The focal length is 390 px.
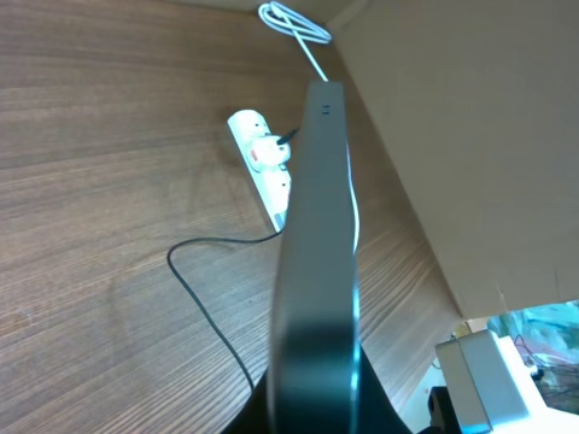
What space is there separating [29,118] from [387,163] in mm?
695

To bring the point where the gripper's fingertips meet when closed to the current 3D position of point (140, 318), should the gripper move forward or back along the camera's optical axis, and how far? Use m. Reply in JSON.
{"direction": "forward", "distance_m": 0.367}

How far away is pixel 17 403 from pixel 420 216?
0.801 metres

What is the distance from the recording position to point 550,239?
73.8cm

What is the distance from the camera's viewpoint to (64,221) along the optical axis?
447 mm

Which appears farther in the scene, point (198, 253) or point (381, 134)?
point (381, 134)

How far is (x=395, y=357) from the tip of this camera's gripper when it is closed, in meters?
0.686

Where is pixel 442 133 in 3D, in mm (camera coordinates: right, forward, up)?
(334, 828, 183)

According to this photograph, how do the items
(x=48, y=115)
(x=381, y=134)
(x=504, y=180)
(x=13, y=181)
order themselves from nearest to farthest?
(x=13, y=181)
(x=48, y=115)
(x=504, y=180)
(x=381, y=134)

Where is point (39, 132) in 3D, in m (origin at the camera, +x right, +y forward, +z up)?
(-0.280, 0.461, 0.096)

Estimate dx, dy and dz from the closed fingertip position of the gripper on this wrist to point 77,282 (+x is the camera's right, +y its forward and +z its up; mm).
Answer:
(-232, 340, -36)

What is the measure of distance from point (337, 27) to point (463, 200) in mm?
507

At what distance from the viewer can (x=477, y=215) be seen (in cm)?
82.5

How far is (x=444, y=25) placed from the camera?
766 millimetres

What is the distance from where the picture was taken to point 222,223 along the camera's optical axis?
574mm

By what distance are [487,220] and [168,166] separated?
654mm

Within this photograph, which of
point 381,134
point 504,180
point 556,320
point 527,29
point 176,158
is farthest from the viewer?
point 556,320

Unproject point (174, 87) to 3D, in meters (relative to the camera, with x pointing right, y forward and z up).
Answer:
(-0.170, 0.596, 0.193)

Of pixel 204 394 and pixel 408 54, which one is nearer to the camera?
pixel 204 394

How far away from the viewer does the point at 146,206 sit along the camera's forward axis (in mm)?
511

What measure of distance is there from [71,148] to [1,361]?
0.769 ft

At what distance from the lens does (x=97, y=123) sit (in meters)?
0.505

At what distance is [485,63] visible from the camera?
733 millimetres

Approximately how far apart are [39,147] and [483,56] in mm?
751

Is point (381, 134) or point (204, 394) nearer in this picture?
point (204, 394)

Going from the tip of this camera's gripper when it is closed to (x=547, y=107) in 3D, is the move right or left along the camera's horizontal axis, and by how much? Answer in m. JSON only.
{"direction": "right", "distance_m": 0.472}

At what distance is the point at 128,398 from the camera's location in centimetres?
42.8
